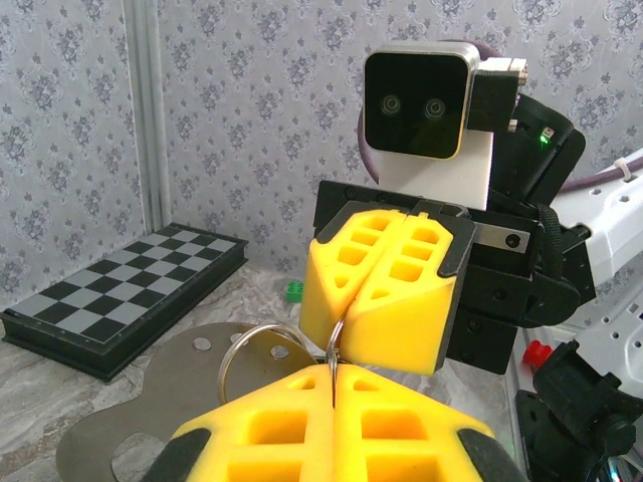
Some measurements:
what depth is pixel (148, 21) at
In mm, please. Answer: 709 millimetres or so.
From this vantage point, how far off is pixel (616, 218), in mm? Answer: 267 millimetres.
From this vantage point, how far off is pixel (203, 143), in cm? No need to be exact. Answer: I'd estimate 79 centimetres.
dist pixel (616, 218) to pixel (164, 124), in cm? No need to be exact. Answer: About 78 centimetres apart.
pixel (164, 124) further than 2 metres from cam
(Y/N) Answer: N
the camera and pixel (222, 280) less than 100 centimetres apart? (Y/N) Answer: Y
